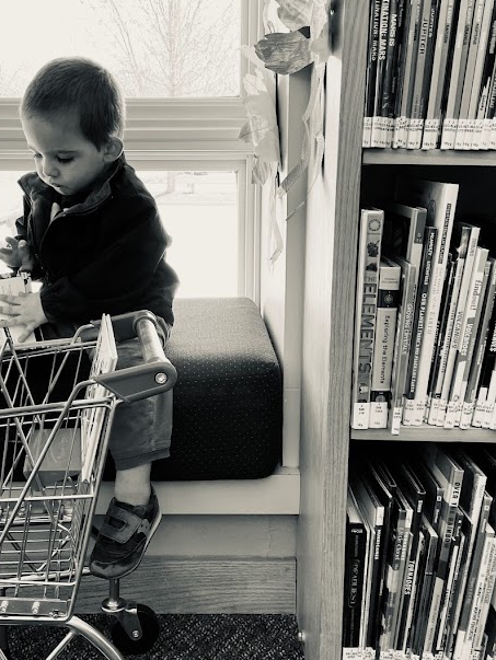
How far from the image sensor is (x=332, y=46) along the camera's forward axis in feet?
4.02

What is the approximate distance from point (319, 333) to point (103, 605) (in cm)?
70

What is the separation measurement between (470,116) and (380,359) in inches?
16.5

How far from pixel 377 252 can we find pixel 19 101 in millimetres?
1201

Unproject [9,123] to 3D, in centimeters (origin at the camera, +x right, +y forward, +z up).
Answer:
(-63, 194, 55)

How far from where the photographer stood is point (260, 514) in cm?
167

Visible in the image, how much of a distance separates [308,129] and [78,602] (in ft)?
3.66

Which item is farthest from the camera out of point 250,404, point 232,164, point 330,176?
point 232,164

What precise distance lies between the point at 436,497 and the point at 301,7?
0.89m

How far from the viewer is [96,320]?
1.51 m

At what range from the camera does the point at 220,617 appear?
170 centimetres

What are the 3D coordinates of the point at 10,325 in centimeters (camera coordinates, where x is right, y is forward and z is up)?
(-47, 149, 1)

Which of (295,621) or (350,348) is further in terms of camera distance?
(295,621)

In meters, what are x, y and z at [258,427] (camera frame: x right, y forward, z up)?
(0.02, 1.55, -0.20)

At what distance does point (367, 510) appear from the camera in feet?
4.61

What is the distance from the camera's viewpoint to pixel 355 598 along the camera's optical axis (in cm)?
140

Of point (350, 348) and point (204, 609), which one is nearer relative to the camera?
point (350, 348)

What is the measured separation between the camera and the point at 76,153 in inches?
60.4

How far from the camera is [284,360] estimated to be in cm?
160

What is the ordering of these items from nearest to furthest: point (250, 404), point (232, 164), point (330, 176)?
point (330, 176) < point (250, 404) < point (232, 164)

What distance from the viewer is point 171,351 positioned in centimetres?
162

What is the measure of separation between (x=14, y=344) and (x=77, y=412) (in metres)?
0.19

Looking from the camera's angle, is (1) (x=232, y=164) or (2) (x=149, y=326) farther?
(1) (x=232, y=164)
